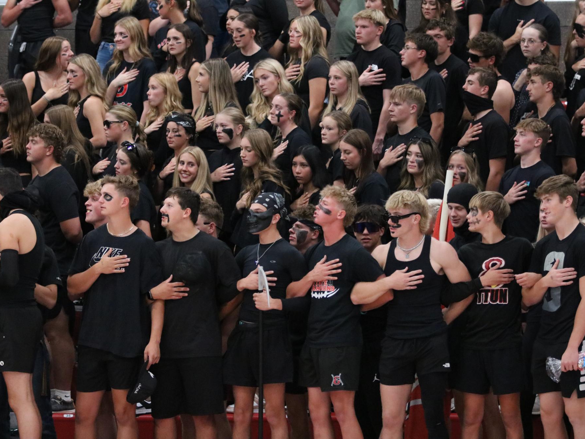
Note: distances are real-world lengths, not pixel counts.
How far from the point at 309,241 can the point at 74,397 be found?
2.44m

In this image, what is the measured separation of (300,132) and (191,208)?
351 cm

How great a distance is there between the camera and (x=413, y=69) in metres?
17.3

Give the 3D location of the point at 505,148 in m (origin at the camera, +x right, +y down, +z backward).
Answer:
(1.78, -0.59, -15.65)

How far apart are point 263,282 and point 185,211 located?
1.08m

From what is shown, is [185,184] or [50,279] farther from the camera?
[185,184]

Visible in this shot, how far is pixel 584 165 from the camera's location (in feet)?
53.6

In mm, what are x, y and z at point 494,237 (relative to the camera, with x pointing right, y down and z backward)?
(1339, 119, -12373)

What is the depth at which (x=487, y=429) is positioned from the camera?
12740 mm

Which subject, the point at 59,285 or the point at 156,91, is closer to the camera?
the point at 59,285

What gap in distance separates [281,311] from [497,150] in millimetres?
3788

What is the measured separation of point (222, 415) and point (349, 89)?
4415 millimetres

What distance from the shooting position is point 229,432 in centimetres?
1309

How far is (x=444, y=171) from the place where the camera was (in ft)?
52.6

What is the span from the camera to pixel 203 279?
12.5m

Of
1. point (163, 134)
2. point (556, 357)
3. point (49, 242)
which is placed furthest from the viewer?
point (163, 134)

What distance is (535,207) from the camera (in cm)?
1450

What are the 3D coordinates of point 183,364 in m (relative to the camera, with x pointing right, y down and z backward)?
(-0.72, 0.96, -12.44)

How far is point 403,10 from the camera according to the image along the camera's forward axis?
21013 mm

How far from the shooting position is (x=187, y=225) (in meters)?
12.8

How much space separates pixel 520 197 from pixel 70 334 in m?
3.58

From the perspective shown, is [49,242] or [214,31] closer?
[49,242]

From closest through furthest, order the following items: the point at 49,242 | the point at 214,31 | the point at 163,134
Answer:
the point at 49,242, the point at 163,134, the point at 214,31
